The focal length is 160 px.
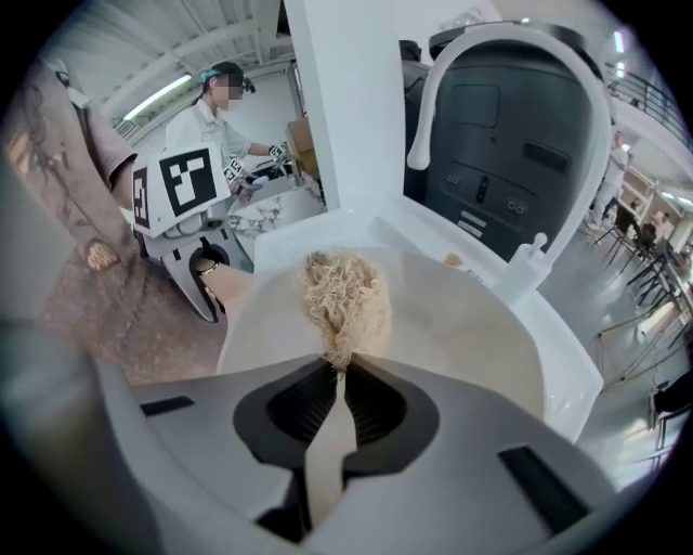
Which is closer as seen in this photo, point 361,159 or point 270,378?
point 270,378

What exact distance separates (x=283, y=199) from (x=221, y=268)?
60.8 centimetres

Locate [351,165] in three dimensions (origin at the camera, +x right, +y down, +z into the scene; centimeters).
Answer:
(1.8, -30.4, 41.2)

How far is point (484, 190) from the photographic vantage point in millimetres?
380

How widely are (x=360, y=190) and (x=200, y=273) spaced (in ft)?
1.515

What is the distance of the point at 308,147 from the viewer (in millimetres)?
1117

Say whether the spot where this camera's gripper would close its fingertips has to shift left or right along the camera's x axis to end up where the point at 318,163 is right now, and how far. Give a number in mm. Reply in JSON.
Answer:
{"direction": "left", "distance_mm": 89}

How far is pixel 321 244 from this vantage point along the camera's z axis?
0.449 meters

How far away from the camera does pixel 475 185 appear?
1.315 feet

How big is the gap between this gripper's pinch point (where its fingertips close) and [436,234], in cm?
36.4

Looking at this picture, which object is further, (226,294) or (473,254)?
(473,254)

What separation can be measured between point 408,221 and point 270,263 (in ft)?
1.210

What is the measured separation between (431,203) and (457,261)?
42.6 centimetres

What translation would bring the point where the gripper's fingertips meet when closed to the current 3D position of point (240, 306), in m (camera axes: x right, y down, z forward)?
(-0.109, -0.016, 0.056)

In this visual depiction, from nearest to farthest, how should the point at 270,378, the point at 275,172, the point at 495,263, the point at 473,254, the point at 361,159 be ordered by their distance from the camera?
the point at 270,378 → the point at 495,263 → the point at 473,254 → the point at 361,159 → the point at 275,172

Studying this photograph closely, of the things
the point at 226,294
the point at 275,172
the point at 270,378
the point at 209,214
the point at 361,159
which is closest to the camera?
the point at 270,378

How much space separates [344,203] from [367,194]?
0.266 ft

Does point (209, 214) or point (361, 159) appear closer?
point (209, 214)

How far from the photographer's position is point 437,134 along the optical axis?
42.7 centimetres

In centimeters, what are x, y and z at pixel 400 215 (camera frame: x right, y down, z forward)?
(15.5, -16.2, 43.0)

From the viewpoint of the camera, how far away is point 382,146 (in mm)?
401

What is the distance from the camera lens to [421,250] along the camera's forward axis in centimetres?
33.9

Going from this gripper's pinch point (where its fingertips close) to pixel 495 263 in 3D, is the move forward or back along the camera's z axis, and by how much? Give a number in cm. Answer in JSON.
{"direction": "forward", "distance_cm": 14.9}

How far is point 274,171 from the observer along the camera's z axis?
117.4 centimetres

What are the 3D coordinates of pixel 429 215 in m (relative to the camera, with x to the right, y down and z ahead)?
(0.222, -0.152, 0.387)

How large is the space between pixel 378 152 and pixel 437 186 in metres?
0.295

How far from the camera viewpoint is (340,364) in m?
0.092
